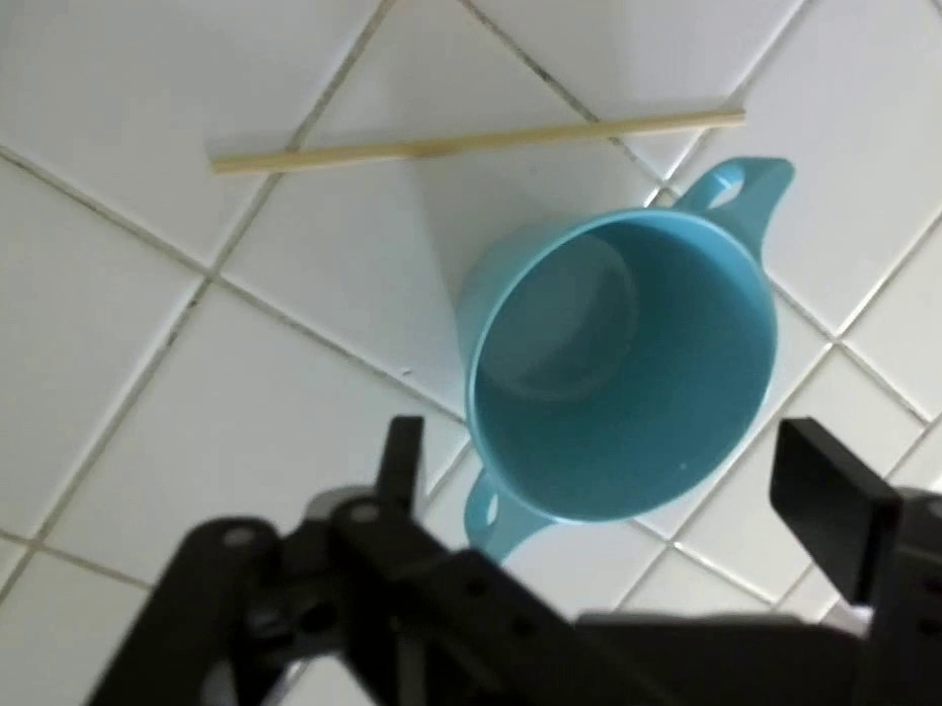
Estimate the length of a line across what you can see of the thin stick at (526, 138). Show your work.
True span ≈ 18.1 cm
Opposite edges: (213, 168), (743, 118)
Apparent span = sqrt((743 - 213)^2 + (168 - 118)^2) = 532 px
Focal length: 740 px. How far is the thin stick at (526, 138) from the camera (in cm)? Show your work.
Distance = focal length * true span / apparent span = 740 * 18.1 / 532 = 25.2 cm
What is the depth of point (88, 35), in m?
0.20
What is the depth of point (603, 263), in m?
0.27
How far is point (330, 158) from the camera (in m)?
0.23
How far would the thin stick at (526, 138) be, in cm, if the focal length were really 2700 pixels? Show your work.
Distance = focal length * true span / apparent span = 2700 * 18.1 / 532 = 91.9 cm
